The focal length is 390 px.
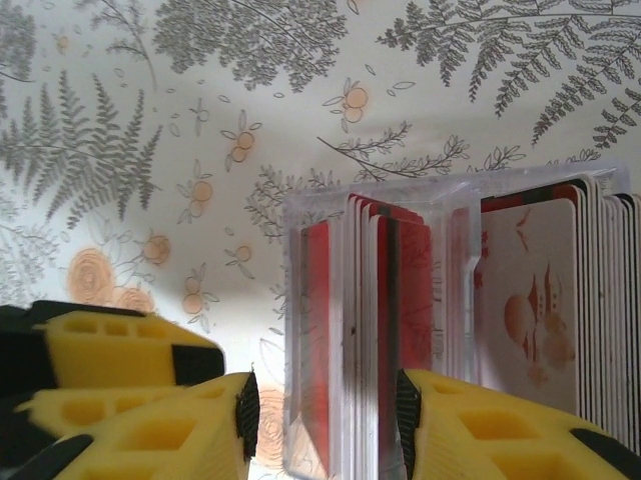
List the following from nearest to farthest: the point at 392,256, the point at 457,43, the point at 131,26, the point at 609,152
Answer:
the point at 392,256 → the point at 609,152 → the point at 457,43 → the point at 131,26

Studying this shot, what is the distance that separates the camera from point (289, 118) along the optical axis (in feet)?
0.638

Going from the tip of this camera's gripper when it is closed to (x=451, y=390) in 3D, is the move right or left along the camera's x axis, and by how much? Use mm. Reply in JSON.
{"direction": "right", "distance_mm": 24}

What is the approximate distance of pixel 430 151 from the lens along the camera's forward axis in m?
0.169

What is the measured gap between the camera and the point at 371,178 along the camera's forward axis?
17.9cm

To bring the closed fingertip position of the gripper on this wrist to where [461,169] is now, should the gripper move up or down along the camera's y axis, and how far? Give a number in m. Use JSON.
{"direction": "up", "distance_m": 0.065}

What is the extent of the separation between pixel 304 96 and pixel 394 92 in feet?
0.145

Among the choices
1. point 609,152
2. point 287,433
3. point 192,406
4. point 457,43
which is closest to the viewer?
point 192,406

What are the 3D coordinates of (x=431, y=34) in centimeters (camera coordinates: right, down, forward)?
(4.7, -9.0, 17.1)

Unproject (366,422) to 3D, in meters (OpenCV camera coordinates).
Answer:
(0.012, 0.050, 0.107)

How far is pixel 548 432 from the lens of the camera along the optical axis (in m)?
0.061

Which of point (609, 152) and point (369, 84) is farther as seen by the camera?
point (369, 84)

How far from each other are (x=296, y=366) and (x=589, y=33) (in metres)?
0.185

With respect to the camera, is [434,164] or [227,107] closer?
[434,164]

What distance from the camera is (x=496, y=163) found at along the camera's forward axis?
6.29 inches

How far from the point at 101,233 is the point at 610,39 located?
0.893 feet

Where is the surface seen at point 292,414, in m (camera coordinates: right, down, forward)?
(-0.015, 0.084, 0.188)

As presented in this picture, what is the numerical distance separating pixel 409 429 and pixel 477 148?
121mm

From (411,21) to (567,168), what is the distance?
0.092m

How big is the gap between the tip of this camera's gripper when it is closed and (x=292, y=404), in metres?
0.105

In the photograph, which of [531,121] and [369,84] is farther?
[369,84]

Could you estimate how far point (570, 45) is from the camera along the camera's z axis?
15.1 cm

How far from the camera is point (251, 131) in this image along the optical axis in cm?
20.2

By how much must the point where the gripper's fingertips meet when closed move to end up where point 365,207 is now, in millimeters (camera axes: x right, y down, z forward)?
(10, -45, 16)

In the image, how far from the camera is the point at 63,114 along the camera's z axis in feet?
0.838

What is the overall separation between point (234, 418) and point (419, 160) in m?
0.134

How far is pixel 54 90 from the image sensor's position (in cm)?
25.9
